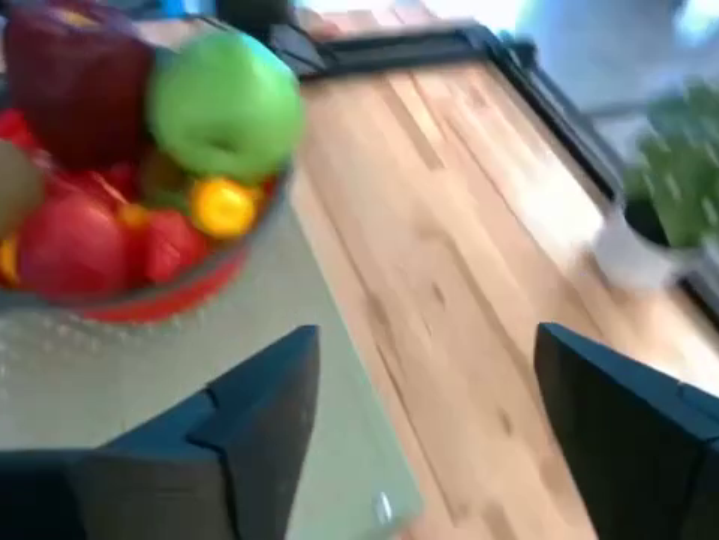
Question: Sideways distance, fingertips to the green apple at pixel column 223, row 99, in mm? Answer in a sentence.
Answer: Measured left/right from the fingertips, the green apple at pixel column 223, row 99 sits 92 millimetres left.

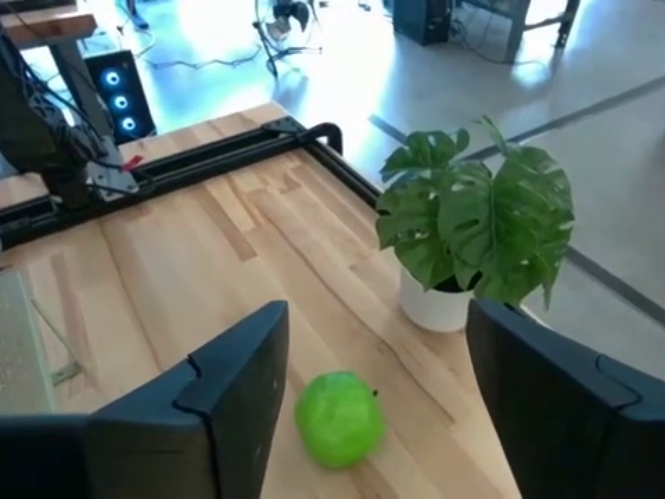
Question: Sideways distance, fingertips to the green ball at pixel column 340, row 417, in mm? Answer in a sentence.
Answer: Measured left/right from the fingertips, the green ball at pixel column 340, row 417 sits 15 millimetres left.

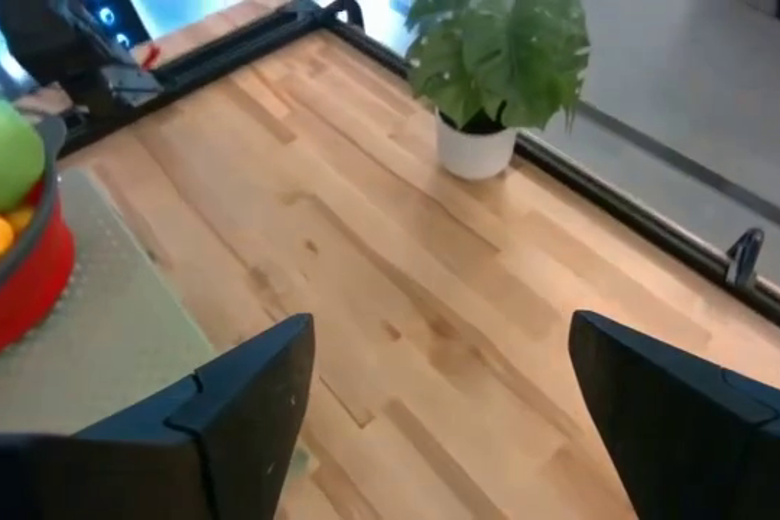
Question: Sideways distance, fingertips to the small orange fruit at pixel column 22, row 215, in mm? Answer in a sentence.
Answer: Measured left/right from the fingertips, the small orange fruit at pixel column 22, row 215 sits 255 millimetres left.

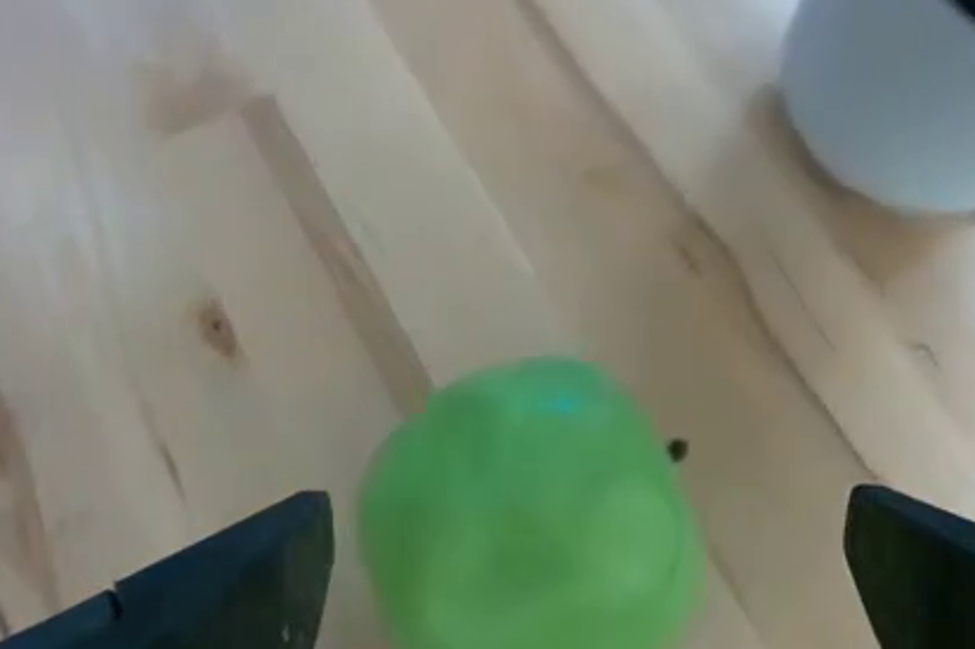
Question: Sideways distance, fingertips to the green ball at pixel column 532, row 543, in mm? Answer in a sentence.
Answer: Measured left/right from the fingertips, the green ball at pixel column 532, row 543 sits 11 millimetres left.

